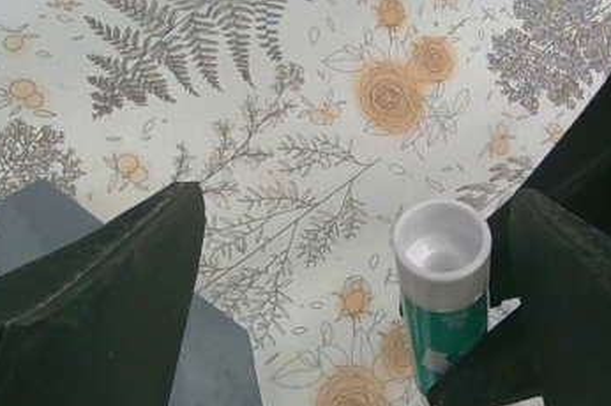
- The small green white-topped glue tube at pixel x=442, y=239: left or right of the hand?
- right
